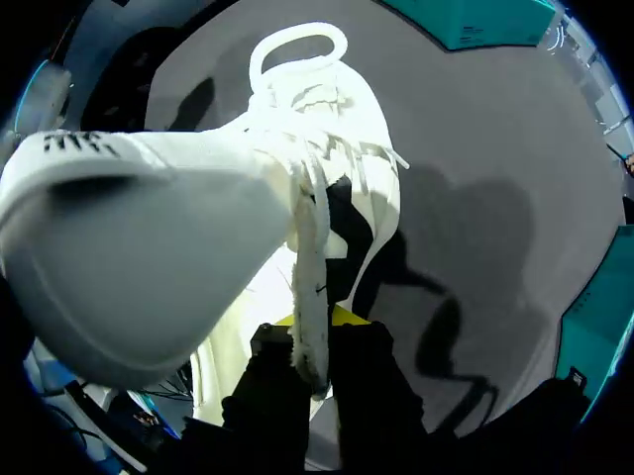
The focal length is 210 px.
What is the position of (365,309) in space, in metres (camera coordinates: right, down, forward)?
(0.045, 0.084, 0.202)

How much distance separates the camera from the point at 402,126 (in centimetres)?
19.7

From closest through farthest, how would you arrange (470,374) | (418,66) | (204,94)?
(470,374), (418,66), (204,94)

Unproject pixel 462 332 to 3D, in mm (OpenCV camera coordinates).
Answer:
(153, 114, 169)

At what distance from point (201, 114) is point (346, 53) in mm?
261

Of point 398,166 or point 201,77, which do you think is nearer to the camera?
point 398,166

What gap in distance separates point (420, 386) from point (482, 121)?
0.323 metres

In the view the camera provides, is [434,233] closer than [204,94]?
Yes

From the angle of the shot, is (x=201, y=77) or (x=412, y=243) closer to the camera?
(x=412, y=243)

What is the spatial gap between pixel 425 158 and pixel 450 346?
8.12 inches

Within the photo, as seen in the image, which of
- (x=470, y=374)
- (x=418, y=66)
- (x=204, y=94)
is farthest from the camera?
(x=204, y=94)

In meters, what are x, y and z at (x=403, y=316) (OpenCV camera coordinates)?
(0.084, 0.091, 0.190)

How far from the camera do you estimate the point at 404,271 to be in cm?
19.3

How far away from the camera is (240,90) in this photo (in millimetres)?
265

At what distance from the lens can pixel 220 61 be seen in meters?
0.292

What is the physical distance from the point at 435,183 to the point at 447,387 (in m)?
0.244

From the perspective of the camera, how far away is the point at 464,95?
17.3cm

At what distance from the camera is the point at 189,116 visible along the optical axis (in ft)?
0.987

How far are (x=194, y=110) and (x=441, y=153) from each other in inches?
16.06

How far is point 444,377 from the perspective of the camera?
0.552 ft

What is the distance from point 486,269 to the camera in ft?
0.543

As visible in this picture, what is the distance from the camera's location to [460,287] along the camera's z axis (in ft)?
0.572

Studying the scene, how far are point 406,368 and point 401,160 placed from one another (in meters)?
0.225
